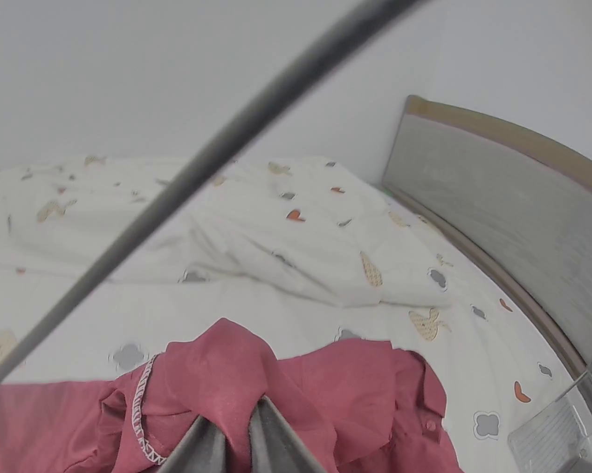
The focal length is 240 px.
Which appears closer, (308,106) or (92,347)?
(92,347)

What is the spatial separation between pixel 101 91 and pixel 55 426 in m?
0.881

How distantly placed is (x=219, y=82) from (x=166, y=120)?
0.691 feet

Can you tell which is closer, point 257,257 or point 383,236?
point 257,257

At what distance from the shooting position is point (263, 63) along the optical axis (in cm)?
72.0

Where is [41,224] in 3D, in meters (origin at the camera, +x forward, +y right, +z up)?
(0.287, -0.448, 0.044)

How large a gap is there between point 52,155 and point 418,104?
1386mm

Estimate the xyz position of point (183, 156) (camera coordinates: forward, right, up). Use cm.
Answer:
(74.9, -36.6, 28.3)

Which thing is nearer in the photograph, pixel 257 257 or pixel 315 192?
pixel 257 257

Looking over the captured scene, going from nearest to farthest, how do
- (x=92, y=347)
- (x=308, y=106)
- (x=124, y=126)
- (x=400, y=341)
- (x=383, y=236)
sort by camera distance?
(x=92, y=347) < (x=400, y=341) < (x=383, y=236) < (x=124, y=126) < (x=308, y=106)

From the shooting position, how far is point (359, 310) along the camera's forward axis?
36.3 centimetres

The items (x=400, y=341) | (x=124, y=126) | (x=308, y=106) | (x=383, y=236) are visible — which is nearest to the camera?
(x=400, y=341)

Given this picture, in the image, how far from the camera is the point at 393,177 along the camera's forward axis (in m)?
1.046

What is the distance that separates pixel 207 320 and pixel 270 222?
0.201 m

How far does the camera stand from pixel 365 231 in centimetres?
47.5

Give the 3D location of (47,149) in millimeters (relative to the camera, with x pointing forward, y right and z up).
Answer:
(542, -817, 348)

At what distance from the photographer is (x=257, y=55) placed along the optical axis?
27.57 inches

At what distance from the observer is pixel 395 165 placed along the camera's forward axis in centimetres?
102.8

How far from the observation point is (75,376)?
16.1cm

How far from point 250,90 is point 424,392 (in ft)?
2.878

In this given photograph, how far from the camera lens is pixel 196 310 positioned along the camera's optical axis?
0.963 feet

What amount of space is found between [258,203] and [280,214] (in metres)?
0.055

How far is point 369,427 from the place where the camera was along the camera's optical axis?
14.7 cm
